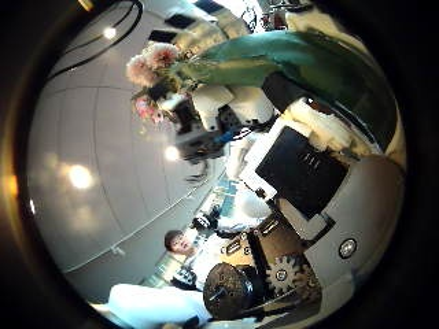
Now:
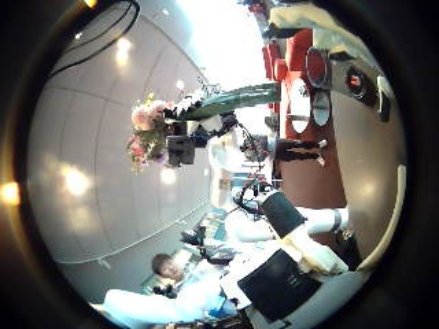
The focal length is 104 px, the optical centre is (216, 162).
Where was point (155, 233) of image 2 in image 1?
[165, 211]
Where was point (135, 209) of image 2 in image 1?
[143, 189]
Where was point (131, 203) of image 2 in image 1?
[138, 184]
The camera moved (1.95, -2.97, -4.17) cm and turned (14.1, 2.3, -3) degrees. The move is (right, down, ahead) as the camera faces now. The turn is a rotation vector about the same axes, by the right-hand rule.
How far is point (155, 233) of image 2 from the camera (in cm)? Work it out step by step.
Match in image 1: (165, 211)
Lens distortion: too large to triangulate
Estimated depth: about 159.1 cm
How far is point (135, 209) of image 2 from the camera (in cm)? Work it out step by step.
Match in image 1: (143, 189)
Lens distortion: too large to triangulate
Estimated depth: about 128.3 cm
